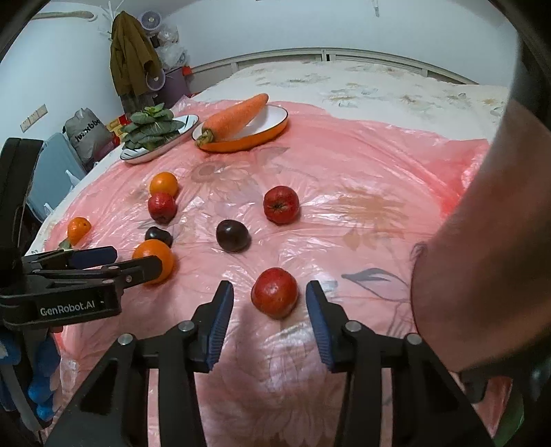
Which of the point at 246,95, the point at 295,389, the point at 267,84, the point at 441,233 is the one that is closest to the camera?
the point at 295,389

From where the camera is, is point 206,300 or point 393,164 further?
point 393,164

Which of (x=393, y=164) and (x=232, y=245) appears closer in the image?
(x=232, y=245)

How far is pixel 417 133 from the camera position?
25.3 centimetres

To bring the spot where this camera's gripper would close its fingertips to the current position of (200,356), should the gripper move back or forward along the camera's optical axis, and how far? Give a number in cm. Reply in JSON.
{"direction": "back", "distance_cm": 6.8}

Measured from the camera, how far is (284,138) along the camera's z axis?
0.297 m

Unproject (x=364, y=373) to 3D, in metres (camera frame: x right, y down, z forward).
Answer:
(0.028, 0.042, 0.048)

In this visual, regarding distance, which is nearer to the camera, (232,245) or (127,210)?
(232,245)

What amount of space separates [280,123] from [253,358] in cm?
30.7

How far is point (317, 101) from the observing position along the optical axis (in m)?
0.389

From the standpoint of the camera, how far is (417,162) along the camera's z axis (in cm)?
20.5

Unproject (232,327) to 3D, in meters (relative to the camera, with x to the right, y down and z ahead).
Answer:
(-0.025, 0.066, 0.132)

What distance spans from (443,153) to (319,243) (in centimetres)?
23.0

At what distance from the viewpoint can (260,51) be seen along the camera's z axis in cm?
130.9

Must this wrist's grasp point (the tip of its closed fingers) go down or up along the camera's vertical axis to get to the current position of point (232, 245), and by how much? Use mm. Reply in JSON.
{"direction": "up", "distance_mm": 24}

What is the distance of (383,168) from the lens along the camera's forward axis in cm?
21.2

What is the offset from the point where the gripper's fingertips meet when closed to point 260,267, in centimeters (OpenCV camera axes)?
(-0.8, -0.8, 3.2)

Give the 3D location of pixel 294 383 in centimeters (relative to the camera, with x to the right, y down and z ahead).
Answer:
(1.5, 9.2, 10.3)

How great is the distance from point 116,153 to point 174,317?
0.538 meters

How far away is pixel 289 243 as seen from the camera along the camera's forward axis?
17.3 centimetres

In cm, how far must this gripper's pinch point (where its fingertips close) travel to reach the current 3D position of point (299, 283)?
2.8

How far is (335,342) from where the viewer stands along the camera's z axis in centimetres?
6.8

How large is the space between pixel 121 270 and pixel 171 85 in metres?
2.114

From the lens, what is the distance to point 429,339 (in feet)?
0.342

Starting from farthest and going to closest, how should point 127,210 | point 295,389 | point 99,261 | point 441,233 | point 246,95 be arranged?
1. point 246,95
2. point 127,210
3. point 99,261
4. point 441,233
5. point 295,389

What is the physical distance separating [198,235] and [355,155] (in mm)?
202

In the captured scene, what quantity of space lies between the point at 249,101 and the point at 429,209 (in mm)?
339
